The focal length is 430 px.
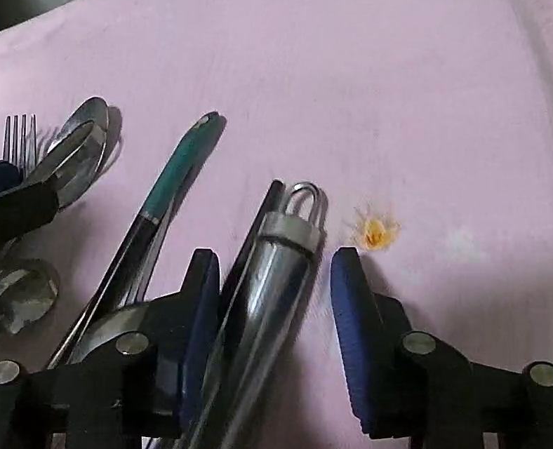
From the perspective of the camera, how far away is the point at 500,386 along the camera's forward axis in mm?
71

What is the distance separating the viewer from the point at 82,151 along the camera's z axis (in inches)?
6.52

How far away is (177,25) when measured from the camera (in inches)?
7.31

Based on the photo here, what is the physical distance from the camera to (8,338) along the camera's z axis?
0.145 meters

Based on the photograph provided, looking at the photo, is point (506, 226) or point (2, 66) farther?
point (2, 66)

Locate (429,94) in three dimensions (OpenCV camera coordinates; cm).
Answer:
(5.2, -4.2, 13.4)

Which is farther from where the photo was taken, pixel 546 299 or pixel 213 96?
pixel 213 96

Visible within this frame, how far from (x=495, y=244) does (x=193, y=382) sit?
8.5 cm

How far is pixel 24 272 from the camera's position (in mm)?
155

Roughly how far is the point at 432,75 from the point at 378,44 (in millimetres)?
26

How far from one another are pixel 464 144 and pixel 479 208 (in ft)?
0.074

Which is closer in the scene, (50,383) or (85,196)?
(50,383)

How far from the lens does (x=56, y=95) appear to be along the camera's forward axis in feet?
0.637

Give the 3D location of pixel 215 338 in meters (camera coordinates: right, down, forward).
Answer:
(-0.016, 0.031, 0.114)

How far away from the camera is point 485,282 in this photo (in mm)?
106

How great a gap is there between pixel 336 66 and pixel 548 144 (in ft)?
0.265

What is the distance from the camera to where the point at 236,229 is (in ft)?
0.447

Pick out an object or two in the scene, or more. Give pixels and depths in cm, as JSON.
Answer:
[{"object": "peeler", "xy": [267, 311], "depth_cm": 11.5}, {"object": "teal-handled utensil", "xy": [176, 170], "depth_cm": 14.8}]
